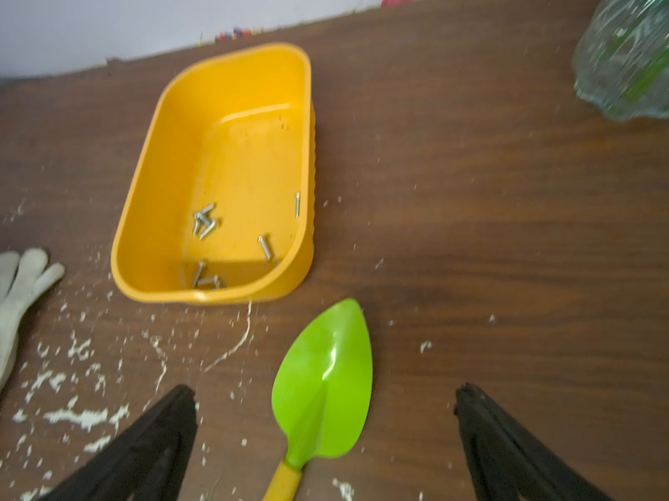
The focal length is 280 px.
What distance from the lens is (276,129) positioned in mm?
324

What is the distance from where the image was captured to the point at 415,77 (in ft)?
1.070

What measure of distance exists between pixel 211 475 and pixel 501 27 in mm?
507

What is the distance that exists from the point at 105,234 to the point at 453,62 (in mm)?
446

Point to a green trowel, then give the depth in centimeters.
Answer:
(327,347), 21.5 centimeters

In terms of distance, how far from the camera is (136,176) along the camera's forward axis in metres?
0.245

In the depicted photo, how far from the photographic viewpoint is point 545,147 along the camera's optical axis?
0.266 meters

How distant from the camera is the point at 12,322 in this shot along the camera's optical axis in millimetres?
269

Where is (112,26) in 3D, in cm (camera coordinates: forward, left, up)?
(42.5, 35.5, 33.4)

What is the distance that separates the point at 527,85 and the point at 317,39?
267mm

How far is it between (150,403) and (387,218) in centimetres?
25.6

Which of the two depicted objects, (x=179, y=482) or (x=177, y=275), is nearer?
(x=179, y=482)

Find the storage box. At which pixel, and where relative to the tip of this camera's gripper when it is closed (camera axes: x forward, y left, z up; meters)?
(162,182), offset (0.175, 0.168, 0.113)

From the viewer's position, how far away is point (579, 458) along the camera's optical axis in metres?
0.182

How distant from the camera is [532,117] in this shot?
0.919 feet

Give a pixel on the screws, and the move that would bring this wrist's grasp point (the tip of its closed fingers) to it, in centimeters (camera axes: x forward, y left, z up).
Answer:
[210, 224], offset (19.3, 12.7, 7.5)

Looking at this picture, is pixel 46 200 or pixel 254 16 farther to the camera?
pixel 254 16

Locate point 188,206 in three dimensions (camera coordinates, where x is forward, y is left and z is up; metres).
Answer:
(0.299, 0.160, 0.046)

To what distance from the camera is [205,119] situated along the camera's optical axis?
32.7 centimetres
